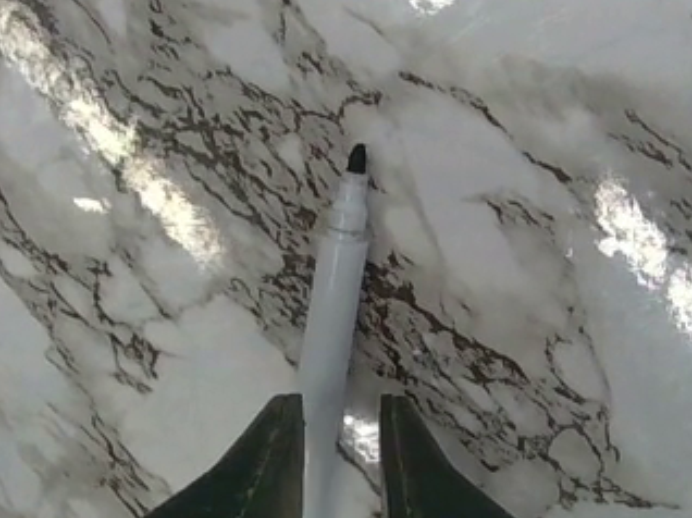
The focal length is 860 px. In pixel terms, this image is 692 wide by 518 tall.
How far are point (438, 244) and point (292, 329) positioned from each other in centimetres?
3.4

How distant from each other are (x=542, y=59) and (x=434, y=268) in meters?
0.04

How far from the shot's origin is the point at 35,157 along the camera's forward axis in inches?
6.70

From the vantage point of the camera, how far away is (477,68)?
0.503 feet

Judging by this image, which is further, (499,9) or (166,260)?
(166,260)

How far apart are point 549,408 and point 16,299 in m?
0.11

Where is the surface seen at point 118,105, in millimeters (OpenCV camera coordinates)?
(-43, -29, 165)

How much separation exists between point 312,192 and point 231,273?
23 millimetres

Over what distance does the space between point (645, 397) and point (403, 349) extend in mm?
48

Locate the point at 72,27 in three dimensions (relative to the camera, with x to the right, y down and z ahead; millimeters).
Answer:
(-51, -43, 163)

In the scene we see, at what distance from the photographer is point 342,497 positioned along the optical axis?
0.18m

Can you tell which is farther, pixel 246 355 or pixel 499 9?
pixel 246 355

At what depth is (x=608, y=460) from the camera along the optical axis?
6.55 inches

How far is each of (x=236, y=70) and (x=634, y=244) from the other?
0.08 m

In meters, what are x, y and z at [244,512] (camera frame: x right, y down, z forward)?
(-0.011, 0.028, 0.092)

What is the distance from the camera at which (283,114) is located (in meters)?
0.16

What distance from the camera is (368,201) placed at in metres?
0.16

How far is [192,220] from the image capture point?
168 mm

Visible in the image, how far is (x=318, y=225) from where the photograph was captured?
16.5cm

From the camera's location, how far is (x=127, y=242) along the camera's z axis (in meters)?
0.17
